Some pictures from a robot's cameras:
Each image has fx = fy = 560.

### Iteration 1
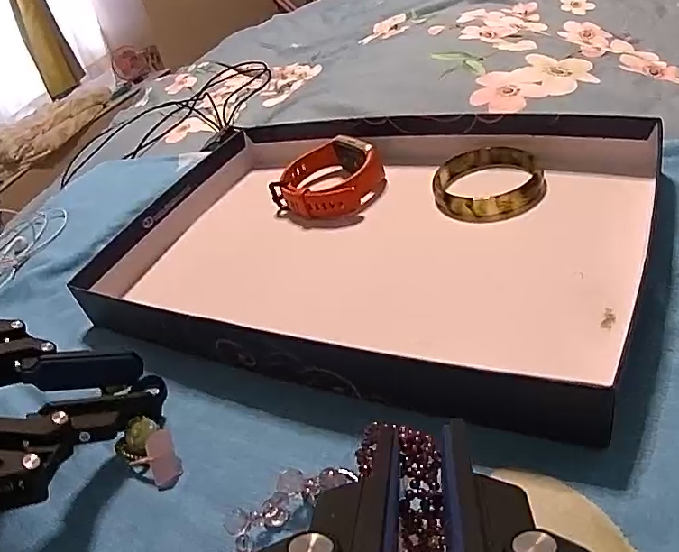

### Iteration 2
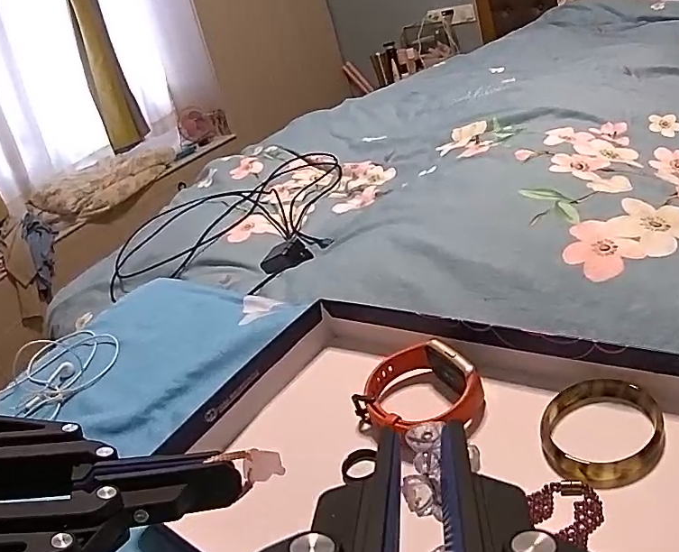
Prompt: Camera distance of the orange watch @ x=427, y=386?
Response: Roughly 31.2 centimeters.

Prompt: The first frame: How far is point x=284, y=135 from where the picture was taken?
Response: Looks like 39.6 centimeters.

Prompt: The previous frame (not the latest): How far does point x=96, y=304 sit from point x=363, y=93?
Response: That's roughly 42.6 centimeters.

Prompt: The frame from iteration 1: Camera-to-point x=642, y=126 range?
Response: 25.5 centimeters.

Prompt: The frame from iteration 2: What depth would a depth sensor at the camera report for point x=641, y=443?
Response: It's roughly 22.7 centimeters from the lens.

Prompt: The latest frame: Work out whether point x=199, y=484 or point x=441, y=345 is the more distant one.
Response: It's point x=441, y=345.

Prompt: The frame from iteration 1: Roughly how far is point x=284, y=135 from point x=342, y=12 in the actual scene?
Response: They're about 98.3 centimeters apart.

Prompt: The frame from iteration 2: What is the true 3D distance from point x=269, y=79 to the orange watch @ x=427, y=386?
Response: Roughly 258.6 centimeters.

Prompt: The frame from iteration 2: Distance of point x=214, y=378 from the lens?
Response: Somewhere near 38.3 centimeters.

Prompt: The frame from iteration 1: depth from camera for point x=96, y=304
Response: 29.1 centimeters.

